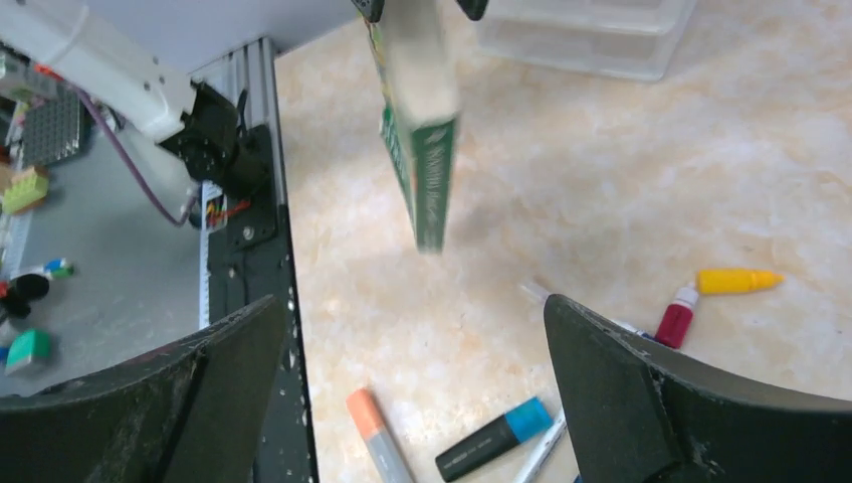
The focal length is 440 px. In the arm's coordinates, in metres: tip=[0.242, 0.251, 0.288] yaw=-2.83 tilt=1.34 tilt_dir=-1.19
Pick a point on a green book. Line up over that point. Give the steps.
Green book: pixel (406, 35)
Where the gripper would land: (503, 400)
Offset right in the picture: about -0.002 m
Offset up in the picture: about 0.119 m
Picture right, in the arm's axes = (cos(yaw), sin(yaw)) = (cos(-2.83), sin(-2.83)) = (-0.952, -0.307)
Picture up, in the arm's axes = (-sin(yaw), cos(yaw)) = (0.307, -0.952)
Move = offset right * picture right + offset up * picture up = -0.002 * (-0.952, -0.307) + 0.119 * (0.307, -0.952) = (0.038, -0.113) m
Target = tip + move = (0.242, 0.251) + (0.038, -0.113) = (0.280, 0.138) m
Length of the move = sqrt(0.038^2 + (-0.113)^2) = 0.119 m
Lined up already (within 0.02 m)? 0.119 >= 0.02, so no
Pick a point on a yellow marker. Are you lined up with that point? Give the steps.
Yellow marker: pixel (719, 281)
Where the gripper would land: (503, 400)
Offset right in the picture: about 0.189 m
Offset up in the picture: about 0.085 m
Picture right, in the arm's axes = (cos(yaw), sin(yaw)) = (cos(-2.83), sin(-2.83)) = (-0.952, -0.307)
Picture up, in the arm's axes = (-sin(yaw), cos(yaw)) = (0.307, -0.952)
Move = offset right * picture right + offset up * picture up = 0.189 * (-0.952, -0.307) + 0.085 * (0.307, -0.952) = (-0.154, -0.139) m
Target = tip + move = (0.242, 0.251) + (-0.154, -0.139) = (0.088, 0.112) m
Length of the move = sqrt((-0.154)^2 + (-0.139)^2) = 0.207 m
Lined up (within 0.02 m)? 0.207 >= 0.02, so no
